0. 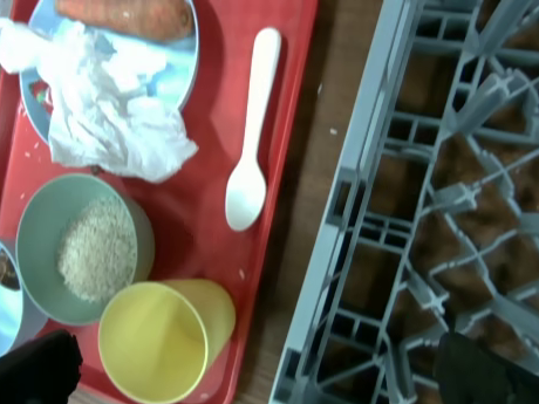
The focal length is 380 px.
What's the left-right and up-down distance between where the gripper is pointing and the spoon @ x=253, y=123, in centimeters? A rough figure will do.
left by 0 cm, up by 1 cm
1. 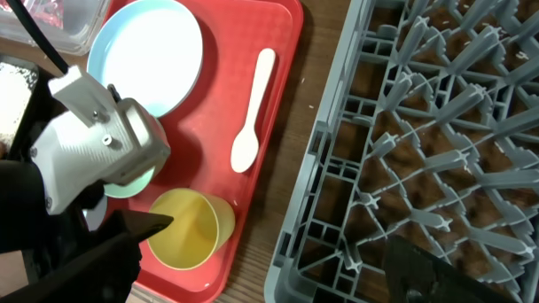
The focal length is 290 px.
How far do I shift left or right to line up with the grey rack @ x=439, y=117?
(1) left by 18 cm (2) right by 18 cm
2
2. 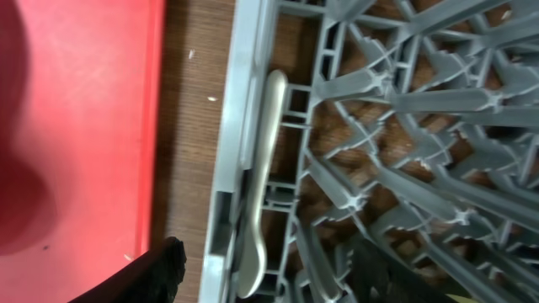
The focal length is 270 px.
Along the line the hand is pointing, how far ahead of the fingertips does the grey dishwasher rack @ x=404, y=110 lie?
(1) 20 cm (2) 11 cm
2
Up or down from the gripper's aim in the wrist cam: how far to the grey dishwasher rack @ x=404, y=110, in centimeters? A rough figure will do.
up by 2 cm
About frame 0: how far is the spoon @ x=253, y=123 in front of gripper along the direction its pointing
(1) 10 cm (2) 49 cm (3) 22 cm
3
